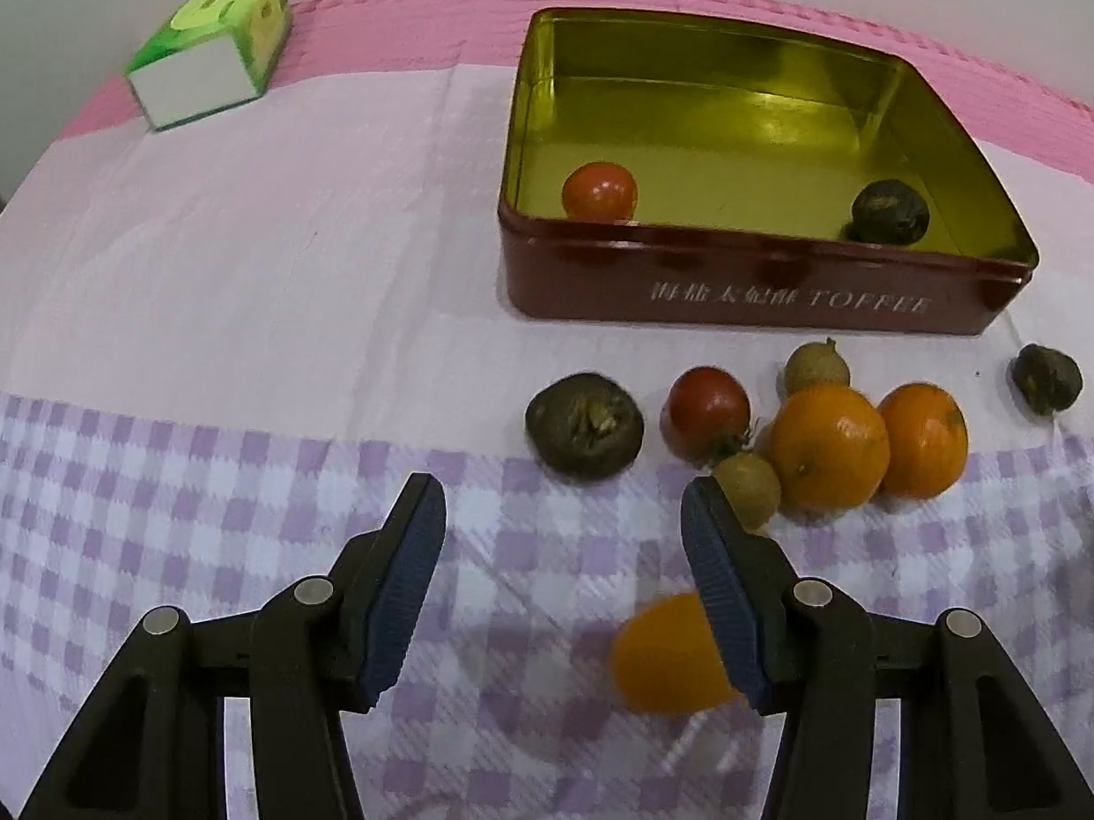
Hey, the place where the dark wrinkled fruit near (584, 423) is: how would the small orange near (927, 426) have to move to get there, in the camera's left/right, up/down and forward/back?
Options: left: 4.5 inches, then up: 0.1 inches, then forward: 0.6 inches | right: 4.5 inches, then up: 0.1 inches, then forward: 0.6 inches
left: 4.5 inches, then up: 0.1 inches, then forward: 0.6 inches
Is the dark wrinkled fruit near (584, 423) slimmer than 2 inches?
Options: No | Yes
Yes
